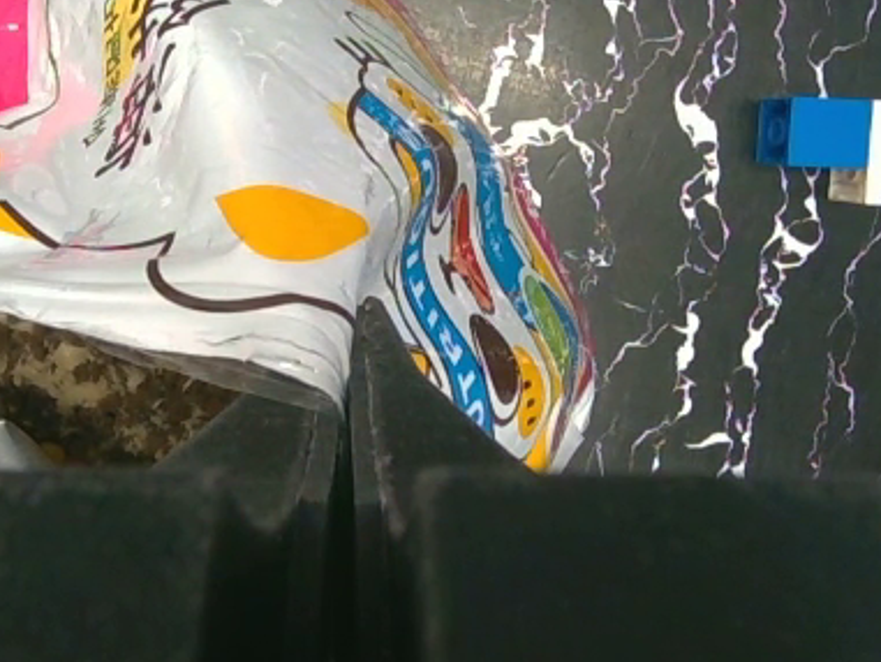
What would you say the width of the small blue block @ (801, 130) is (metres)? About 0.032 m.
